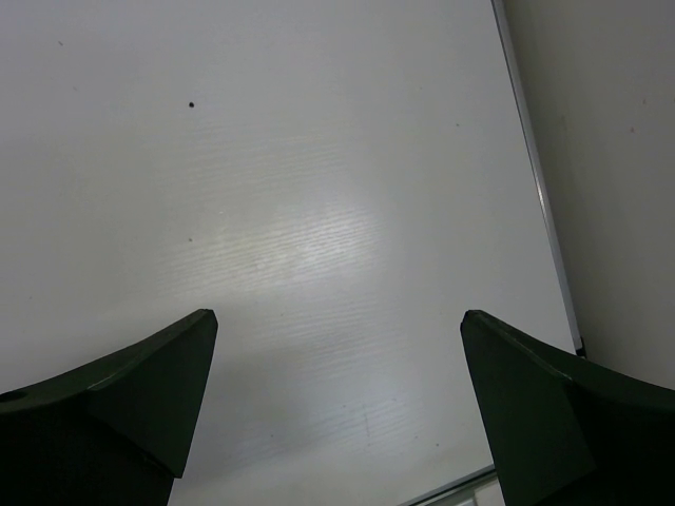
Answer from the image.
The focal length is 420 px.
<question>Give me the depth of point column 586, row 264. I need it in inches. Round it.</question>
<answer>Approximately 16 in.</answer>
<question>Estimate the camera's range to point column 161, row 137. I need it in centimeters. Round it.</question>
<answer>Approximately 29 cm.</answer>
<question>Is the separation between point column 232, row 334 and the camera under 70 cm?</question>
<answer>Yes.</answer>
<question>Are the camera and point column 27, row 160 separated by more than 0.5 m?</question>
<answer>No.</answer>
